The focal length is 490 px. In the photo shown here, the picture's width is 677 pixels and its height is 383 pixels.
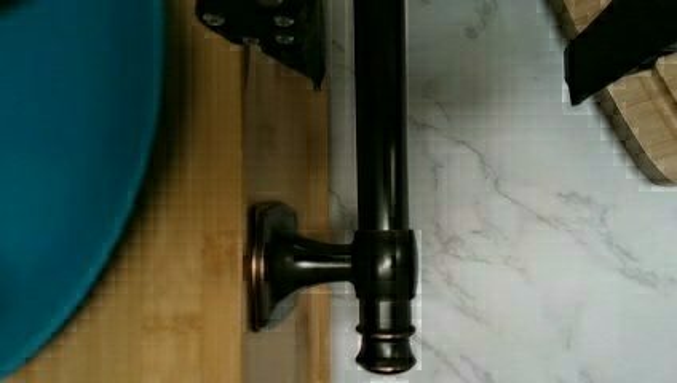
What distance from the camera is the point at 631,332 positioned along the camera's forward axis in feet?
0.850

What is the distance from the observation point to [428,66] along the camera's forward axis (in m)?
0.286

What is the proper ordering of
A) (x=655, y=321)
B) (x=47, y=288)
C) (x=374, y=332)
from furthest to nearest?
(x=655, y=321) > (x=374, y=332) > (x=47, y=288)

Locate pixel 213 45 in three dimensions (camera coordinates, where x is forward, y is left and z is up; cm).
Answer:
(17.0, 4.6, 4.9)

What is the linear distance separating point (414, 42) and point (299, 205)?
12.0cm

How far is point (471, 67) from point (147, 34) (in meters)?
0.185

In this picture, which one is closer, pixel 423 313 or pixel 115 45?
pixel 115 45

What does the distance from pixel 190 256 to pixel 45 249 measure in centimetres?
5.2

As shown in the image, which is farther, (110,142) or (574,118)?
(574,118)

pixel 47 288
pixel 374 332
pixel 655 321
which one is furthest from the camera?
pixel 655 321

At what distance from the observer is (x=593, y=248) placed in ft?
0.868

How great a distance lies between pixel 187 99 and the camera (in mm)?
171

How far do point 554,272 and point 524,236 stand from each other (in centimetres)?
2.4

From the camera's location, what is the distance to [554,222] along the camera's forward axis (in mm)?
269

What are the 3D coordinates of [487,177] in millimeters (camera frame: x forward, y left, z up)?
(277, -80, 5)

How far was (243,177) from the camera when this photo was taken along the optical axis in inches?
6.61

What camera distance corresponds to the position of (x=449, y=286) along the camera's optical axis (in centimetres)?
28.0

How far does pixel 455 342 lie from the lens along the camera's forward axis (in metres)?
0.278

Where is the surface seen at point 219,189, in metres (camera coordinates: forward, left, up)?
(0.168, 0.043, -0.001)

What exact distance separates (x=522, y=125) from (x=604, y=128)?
4.1 centimetres

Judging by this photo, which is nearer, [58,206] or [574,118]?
[58,206]

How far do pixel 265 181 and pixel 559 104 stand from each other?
0.552 ft

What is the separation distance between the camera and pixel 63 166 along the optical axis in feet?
0.576
